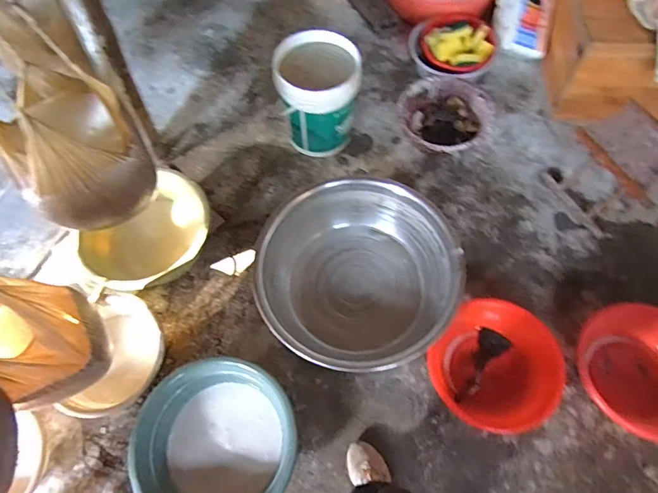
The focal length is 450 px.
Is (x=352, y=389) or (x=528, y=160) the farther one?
(x=528, y=160)

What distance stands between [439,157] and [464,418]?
96.5 centimetres

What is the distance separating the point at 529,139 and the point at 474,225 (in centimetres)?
48.1

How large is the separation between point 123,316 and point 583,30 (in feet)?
6.699

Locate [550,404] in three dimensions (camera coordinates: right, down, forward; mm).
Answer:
(642, 460, 1296)

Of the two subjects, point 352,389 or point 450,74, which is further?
point 450,74

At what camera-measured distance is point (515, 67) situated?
188.5 cm

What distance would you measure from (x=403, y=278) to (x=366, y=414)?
47.2 centimetres

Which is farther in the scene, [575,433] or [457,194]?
[457,194]

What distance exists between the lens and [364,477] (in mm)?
1239

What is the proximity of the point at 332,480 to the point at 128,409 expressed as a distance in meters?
0.674

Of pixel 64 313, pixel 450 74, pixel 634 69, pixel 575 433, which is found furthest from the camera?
pixel 450 74

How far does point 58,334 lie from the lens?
1.058 meters

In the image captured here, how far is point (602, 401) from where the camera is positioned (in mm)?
1337

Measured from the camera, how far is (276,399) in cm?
128.1

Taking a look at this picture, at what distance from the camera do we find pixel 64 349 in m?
1.070

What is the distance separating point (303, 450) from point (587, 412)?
0.860 metres

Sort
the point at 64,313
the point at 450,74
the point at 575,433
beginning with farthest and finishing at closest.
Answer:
the point at 450,74
the point at 575,433
the point at 64,313

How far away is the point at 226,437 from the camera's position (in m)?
1.332

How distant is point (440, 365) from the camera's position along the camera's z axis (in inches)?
55.01

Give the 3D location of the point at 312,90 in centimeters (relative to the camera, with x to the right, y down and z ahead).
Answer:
(-5.8, -54.4, 155.1)

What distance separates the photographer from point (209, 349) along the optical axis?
1513 millimetres

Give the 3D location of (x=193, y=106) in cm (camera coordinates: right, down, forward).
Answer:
(-59.2, -61.4, 195.6)
